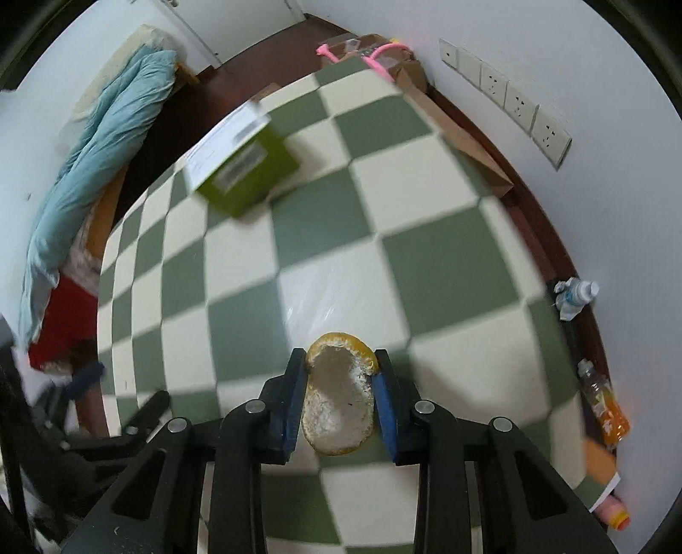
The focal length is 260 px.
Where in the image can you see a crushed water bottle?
[573,294]

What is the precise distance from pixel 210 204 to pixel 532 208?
65.7 centimetres

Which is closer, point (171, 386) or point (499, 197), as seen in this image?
point (171, 386)

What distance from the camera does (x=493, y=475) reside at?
0.157 ft

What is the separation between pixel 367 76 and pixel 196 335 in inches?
13.11

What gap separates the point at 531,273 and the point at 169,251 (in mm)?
351

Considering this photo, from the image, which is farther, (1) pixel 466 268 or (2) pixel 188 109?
(2) pixel 188 109

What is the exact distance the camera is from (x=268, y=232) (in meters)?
0.214

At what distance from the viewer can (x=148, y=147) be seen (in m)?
1.302

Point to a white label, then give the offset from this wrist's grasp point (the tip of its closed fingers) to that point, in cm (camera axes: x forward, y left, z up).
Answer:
[243,171], offset (6.1, 7.8, 13.3)

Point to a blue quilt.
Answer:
(94, 162)

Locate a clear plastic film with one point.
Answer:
(316, 311)

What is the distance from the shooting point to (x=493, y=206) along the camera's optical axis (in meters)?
0.156

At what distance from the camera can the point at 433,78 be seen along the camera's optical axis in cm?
58.6

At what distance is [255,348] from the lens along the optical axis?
19.3cm

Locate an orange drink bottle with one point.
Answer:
(605, 405)

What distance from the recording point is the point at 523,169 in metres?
0.453

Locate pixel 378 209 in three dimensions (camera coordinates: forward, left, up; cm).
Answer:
(18.5, -2.9, 5.8)

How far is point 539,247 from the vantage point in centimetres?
50.7

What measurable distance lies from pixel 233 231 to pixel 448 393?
22.2 cm

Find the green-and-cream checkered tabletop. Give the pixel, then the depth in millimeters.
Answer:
(448,264), 159 millimeters

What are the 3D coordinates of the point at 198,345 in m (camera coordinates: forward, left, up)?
(0.214, 0.127, -0.051)
